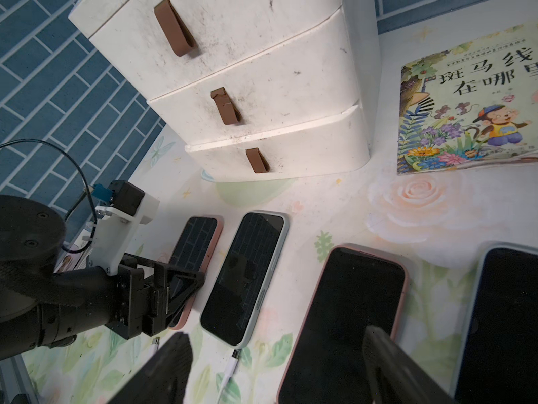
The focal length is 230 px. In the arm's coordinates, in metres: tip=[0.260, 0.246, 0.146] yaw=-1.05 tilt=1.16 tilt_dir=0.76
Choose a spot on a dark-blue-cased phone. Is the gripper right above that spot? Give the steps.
Dark-blue-cased phone: pixel (532, 321)
Going straight down, the gripper lands at: (346, 364)
Gap right in the picture ≈ 0.127 m
Gap up in the picture ≈ 0.019 m
Picture right, in the arm's axes = (cos(yaw), sin(yaw)) = (cos(-1.05), sin(-1.05)) = (0.498, -0.867)
Picture up, in the arm's axes = (-sin(yaw), cos(yaw)) = (0.867, 0.498)
Move = gap right × picture right + gap up × picture up = 0.127 × (0.498, -0.867) + 0.019 × (0.867, 0.498) = (0.080, -0.101) m
Goal = tip + move = (0.260, 0.246) + (0.080, -0.101) = (0.340, 0.145) m
Distance to move = √(0.080² + (-0.101)²) = 0.129 m
Lined up (within 0.02 m)? 0.129 ≥ 0.02, so no
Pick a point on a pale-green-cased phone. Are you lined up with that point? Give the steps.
Pale-green-cased phone: pixel (246, 273)
Going straight down, the gripper lands at: (346, 364)
Gap right in the picture ≈ -0.103 m
Gap up in the picture ≈ 0.090 m
Picture right, in the arm's axes = (cos(yaw), sin(yaw)) = (cos(-1.05), sin(-1.05)) = (0.498, -0.867)
Picture up, in the arm's axes = (-sin(yaw), cos(yaw)) = (0.867, 0.498)
Move = gap right × picture right + gap up × picture up = -0.103 × (0.498, -0.867) + 0.090 × (0.867, 0.498) = (0.027, 0.134) m
Goal = tip + move = (0.260, 0.246) + (0.027, 0.134) = (0.287, 0.380) m
Distance to move = √(0.027² + 0.134²) = 0.137 m
Lined up (within 0.02 m)? 0.137 ≥ 0.02, so no
